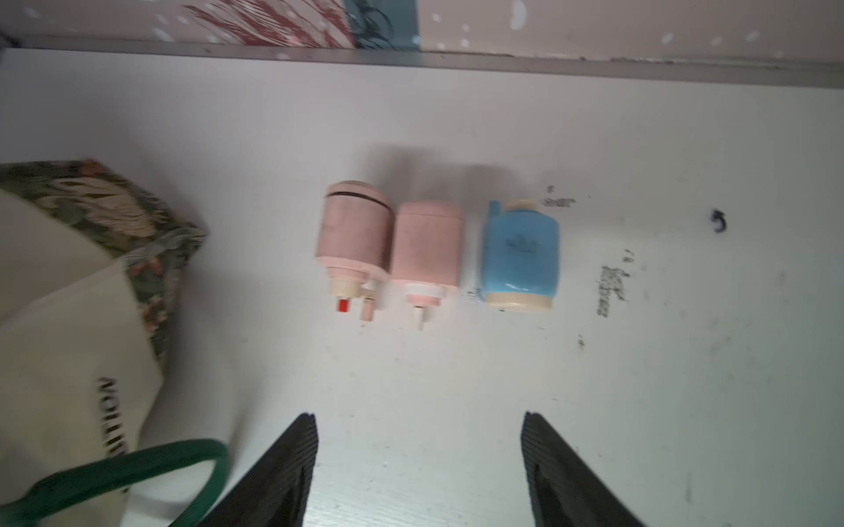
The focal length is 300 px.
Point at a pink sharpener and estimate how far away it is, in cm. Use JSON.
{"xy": [429, 222], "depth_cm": 22.7}
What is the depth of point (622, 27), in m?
0.320
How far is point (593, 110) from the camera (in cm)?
31.8
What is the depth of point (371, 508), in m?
0.261
